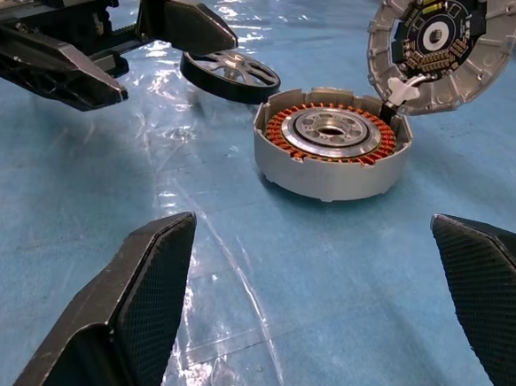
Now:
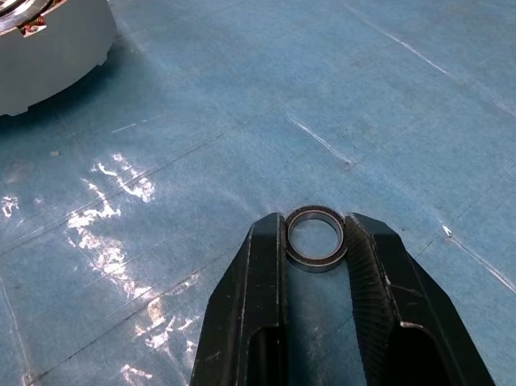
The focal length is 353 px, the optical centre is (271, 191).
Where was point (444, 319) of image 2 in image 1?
on the gripper
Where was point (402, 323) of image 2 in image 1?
on the gripper
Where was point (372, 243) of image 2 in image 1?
on the gripper
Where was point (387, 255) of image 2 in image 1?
on the gripper
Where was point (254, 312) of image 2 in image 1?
on the gripper
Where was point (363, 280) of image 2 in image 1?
on the gripper
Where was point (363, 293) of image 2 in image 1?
on the gripper
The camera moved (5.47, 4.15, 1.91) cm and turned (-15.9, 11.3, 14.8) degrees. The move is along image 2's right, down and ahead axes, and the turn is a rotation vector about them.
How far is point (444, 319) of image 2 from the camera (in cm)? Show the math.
Same point in image 1: it moves with the camera, so can't triangulate
Estimated depth ≈ 6.3 cm
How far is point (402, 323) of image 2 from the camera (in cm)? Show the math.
Same point in image 1: it moves with the camera, so can't triangulate
Estimated depth ≈ 6.2 cm
